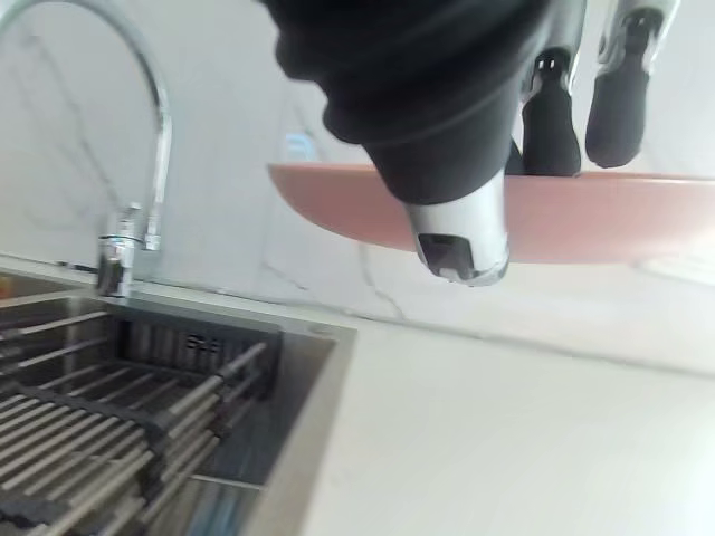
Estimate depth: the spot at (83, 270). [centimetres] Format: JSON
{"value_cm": 53.0}
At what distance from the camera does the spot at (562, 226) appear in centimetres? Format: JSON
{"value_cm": 9.5}
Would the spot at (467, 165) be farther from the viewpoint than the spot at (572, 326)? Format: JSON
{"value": false}
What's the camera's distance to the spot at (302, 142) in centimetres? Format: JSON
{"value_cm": 51.2}
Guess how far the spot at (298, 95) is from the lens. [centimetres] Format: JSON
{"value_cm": 50.3}
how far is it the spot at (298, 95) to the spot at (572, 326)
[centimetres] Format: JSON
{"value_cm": 55.3}
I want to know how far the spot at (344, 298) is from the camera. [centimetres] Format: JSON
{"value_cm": 56.3}
